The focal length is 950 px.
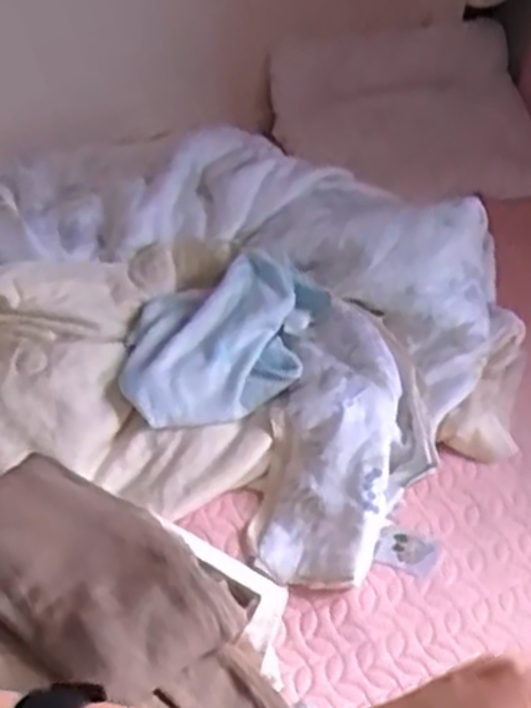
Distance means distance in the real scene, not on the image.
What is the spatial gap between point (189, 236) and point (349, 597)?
0.59m

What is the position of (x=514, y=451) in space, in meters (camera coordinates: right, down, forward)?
(0.329, 0.129, 1.251)

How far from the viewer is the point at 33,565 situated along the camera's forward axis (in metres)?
0.70

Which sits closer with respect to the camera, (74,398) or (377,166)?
(74,398)

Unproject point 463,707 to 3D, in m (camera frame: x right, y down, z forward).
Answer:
(0.065, 0.115, 0.300)

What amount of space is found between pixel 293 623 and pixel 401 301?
1.528 feet

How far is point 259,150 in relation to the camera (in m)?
1.42

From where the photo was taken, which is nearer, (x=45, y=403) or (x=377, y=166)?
(x=45, y=403)

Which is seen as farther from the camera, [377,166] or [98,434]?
[377,166]

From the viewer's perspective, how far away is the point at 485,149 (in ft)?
5.65

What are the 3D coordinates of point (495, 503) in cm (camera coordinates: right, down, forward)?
(29.6, 19.2, 120.9)

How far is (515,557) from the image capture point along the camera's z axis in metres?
1.15

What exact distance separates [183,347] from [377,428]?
0.26 metres

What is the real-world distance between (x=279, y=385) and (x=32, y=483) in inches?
19.62

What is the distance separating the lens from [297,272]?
130.1cm

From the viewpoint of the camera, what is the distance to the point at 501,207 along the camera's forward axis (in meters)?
1.72

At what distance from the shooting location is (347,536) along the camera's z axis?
1097 millimetres

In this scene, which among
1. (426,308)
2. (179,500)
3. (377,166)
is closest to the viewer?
(179,500)

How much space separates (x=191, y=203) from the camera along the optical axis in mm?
1398

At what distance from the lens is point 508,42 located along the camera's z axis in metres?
1.76

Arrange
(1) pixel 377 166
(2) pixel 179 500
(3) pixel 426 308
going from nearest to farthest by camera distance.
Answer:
1. (2) pixel 179 500
2. (3) pixel 426 308
3. (1) pixel 377 166

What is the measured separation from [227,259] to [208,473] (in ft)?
1.04

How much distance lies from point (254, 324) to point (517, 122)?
0.79 m
